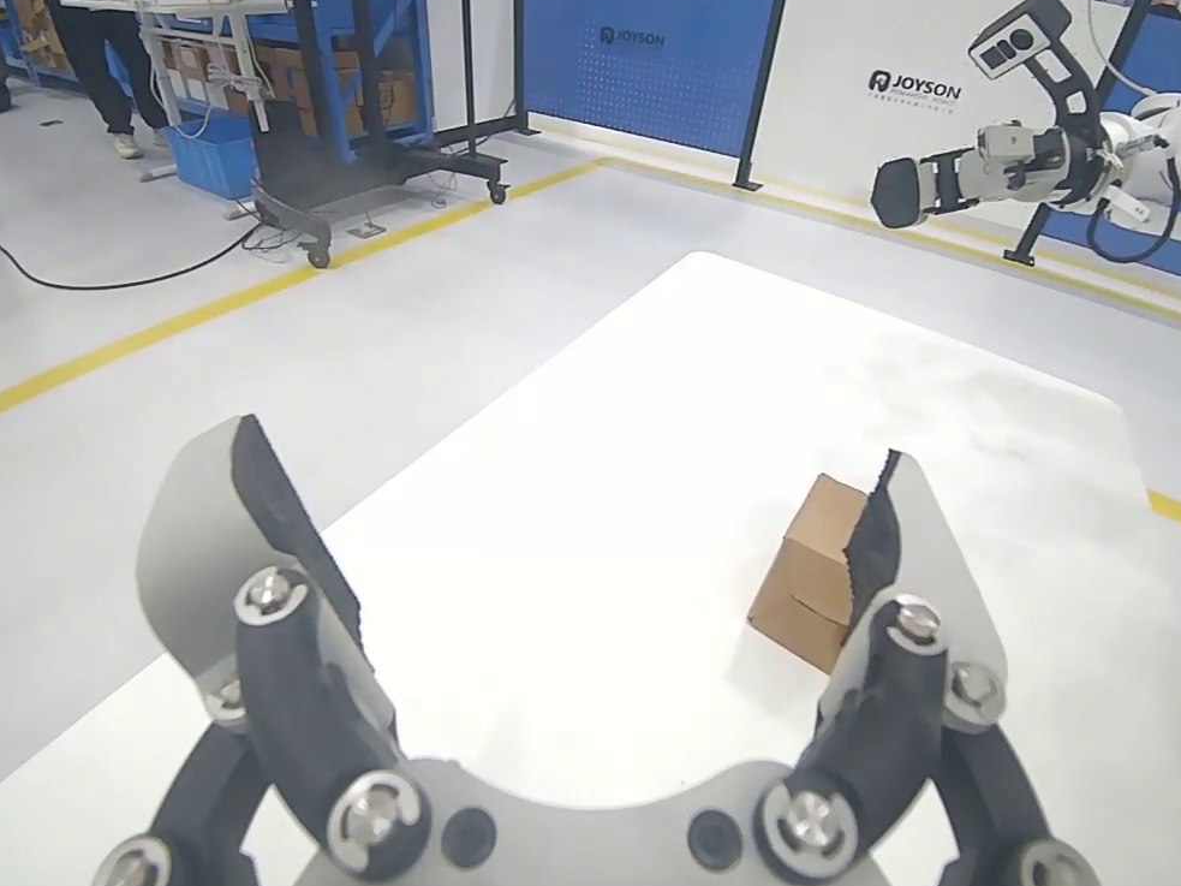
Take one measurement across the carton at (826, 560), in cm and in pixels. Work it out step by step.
True span ≈ 11.3 cm
Endpoints: (786, 648), (859, 491)
Span in the image = √((859 - 786)² + (648 - 491)²) = 173 px
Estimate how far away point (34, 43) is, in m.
3.365
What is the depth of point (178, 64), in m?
2.411
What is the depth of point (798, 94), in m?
2.838
